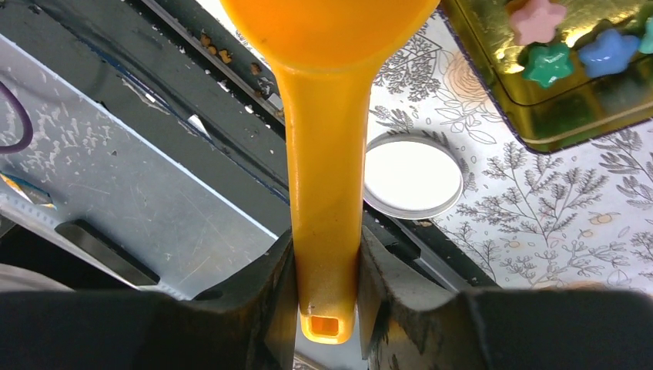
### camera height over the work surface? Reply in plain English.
The camera is at 212 millimeters.

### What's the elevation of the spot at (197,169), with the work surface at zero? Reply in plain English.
Its height is 0 millimeters.

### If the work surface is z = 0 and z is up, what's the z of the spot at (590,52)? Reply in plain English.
It's 18 millimeters up.

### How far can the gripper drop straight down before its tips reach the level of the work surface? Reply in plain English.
The tips are 123 millimeters up.

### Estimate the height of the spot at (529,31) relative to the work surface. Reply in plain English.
It's 19 millimeters up.

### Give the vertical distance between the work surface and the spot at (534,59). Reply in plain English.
It's 21 millimeters up.

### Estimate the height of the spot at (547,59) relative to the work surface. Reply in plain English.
It's 21 millimeters up.

